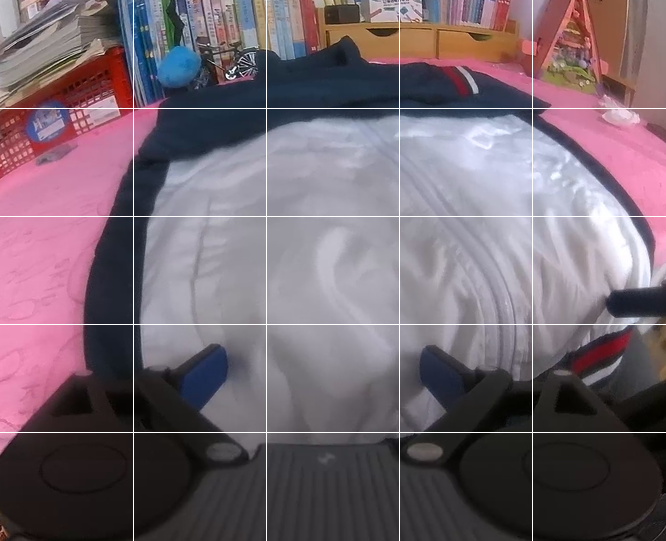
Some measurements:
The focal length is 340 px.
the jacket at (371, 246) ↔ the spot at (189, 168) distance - 0.189 metres
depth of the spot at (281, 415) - 0.136 metres
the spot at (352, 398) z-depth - 0.139 metres
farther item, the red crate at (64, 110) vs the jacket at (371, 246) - the red crate
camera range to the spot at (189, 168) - 0.276 metres
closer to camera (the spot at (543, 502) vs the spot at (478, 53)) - the spot at (543, 502)
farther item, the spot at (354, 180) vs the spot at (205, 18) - the spot at (205, 18)
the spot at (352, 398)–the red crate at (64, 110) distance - 0.670 metres
